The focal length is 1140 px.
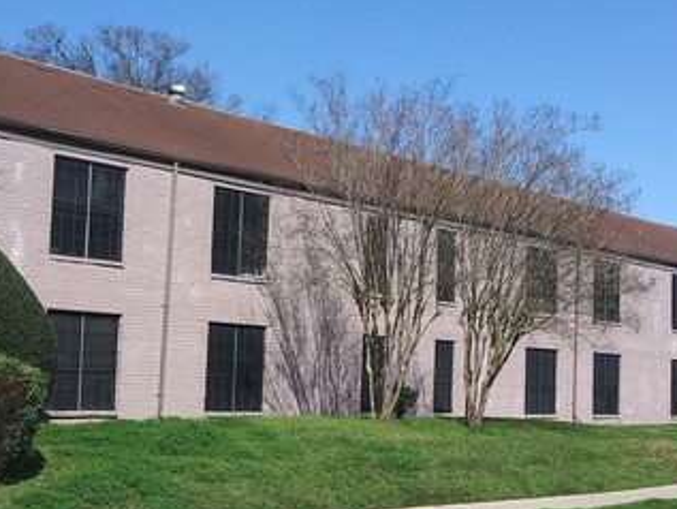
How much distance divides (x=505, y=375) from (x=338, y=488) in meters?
17.0

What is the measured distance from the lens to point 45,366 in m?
17.4

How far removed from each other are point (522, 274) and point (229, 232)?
6.42m

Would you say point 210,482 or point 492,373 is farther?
point 492,373

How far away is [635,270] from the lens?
31.1 metres

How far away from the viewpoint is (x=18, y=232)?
836 inches

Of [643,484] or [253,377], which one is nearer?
[643,484]

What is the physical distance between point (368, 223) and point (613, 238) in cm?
641

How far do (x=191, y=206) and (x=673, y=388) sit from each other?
2282 centimetres

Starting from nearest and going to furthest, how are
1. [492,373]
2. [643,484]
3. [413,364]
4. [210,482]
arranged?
1. [210,482]
2. [643,484]
3. [492,373]
4. [413,364]

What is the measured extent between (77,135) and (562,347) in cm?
1794

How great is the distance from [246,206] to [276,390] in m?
4.18

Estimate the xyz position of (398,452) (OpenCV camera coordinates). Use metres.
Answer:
(0.98, 3.25, 18.69)

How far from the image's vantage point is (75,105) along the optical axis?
24.5 meters

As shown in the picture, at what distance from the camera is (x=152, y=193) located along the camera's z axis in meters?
23.5

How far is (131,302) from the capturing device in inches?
904

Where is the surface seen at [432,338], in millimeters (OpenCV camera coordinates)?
(2414, 2168, 29211)

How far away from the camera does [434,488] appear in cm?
1667

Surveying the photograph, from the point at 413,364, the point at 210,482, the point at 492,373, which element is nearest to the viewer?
the point at 210,482

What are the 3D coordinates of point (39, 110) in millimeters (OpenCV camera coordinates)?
(-5940, -2862, 22694)

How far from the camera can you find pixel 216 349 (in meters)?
24.5

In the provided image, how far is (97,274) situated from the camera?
22401 mm

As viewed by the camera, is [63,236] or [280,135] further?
[280,135]
